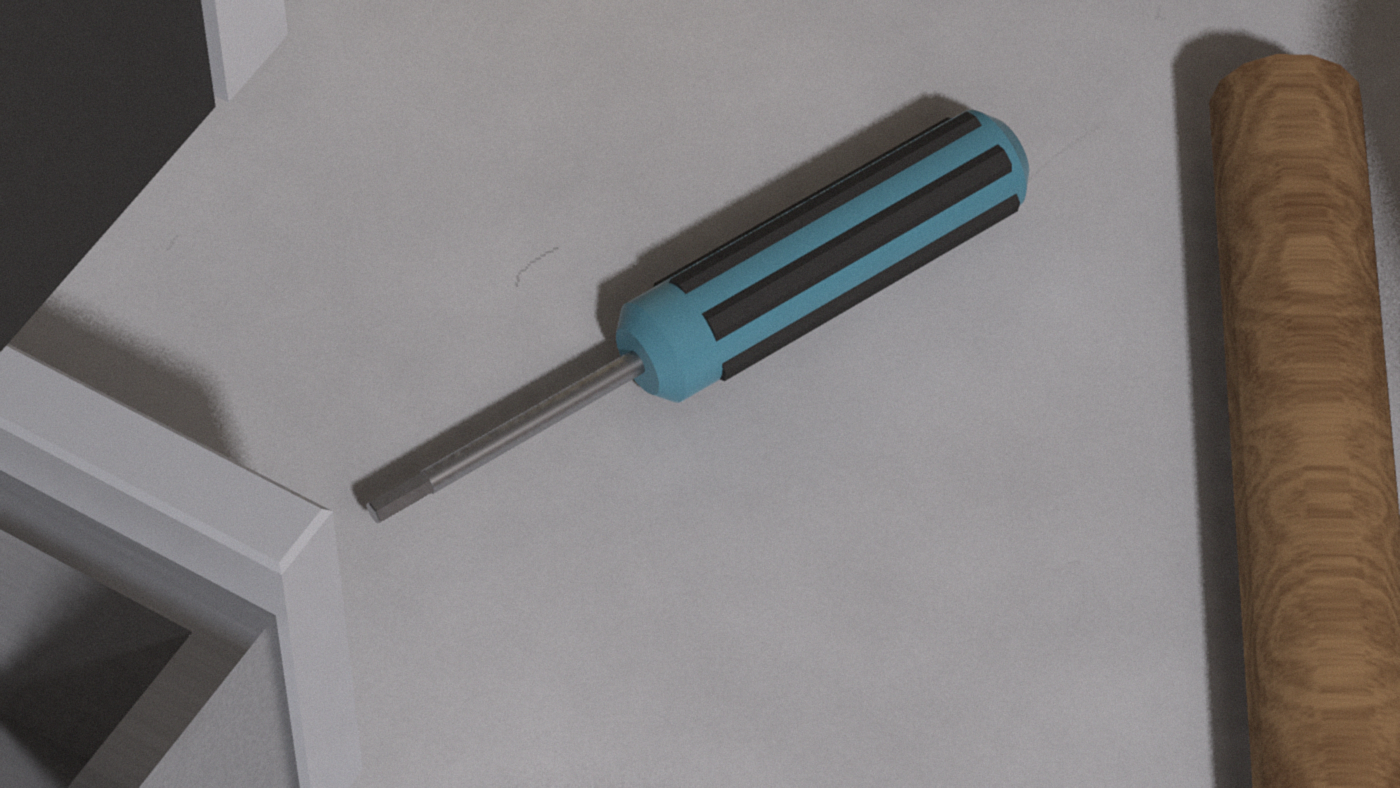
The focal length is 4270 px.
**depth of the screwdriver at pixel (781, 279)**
67.0 centimetres

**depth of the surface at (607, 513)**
66.5 centimetres

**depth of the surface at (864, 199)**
67.9 centimetres

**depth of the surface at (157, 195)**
70.2 centimetres

